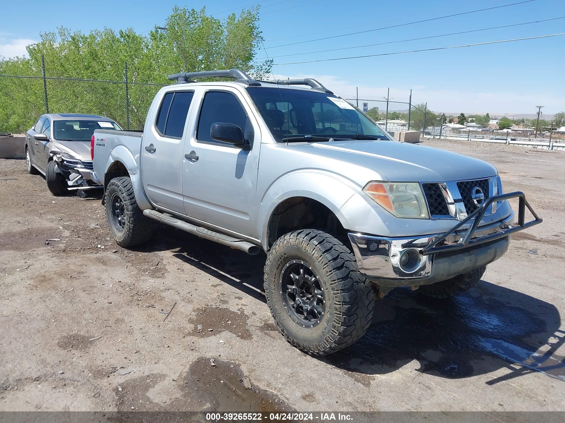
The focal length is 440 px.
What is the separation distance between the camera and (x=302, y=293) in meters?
3.55

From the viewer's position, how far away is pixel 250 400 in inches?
114

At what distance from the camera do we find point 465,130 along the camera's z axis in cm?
6425

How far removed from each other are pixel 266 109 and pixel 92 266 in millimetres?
2860

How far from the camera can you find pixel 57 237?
6.29m

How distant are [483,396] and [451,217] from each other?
1244 millimetres

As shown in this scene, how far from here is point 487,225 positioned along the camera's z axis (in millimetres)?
3354

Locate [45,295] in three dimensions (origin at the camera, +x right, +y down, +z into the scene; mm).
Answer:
(-2321, 822, 4316)

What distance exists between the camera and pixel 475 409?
2875 millimetres

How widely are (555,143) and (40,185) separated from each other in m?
43.0

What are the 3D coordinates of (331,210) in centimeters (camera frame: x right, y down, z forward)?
(36, -1, 323)

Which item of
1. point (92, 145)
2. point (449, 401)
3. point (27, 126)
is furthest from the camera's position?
point (27, 126)

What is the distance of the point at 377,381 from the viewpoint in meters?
3.17

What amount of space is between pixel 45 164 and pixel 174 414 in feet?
29.2

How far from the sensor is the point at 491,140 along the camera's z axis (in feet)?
120

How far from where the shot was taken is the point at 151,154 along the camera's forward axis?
202 inches

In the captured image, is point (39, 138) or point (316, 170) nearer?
point (316, 170)

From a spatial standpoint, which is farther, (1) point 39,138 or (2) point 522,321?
(1) point 39,138

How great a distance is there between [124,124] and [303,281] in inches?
782

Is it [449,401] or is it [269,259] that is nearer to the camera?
[449,401]

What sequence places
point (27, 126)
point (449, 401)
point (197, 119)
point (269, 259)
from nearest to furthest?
point (449, 401), point (269, 259), point (197, 119), point (27, 126)

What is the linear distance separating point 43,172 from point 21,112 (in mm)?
27411

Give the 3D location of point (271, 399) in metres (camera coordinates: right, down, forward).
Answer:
(-0.07, 1.25, 2.92)
